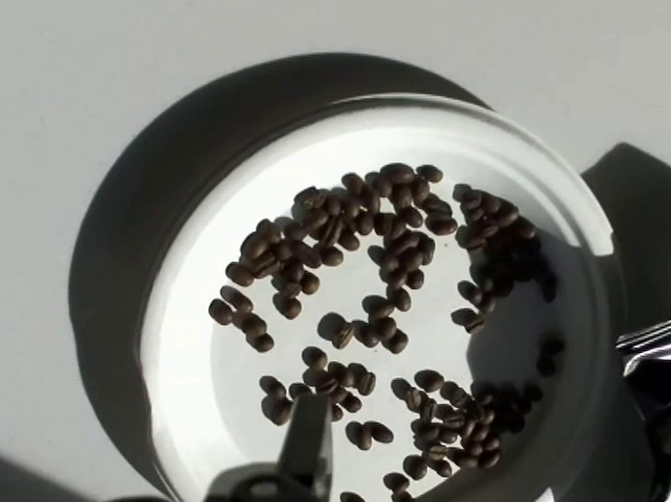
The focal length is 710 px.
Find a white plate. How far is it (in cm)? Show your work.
Location: (203, 369)
Edge pixels: (350, 489), (436, 98)
Apparent span = sqrt((436 - 350)^2 + (489 - 98)^2) = 400 px
Actual span ≈ 18.2 cm
Depth = focal length * actual span / apparent span = 710 * 18.2 / 400 = 32.3 cm
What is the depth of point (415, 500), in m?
0.35
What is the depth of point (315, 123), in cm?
27.6
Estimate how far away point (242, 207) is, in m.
0.28
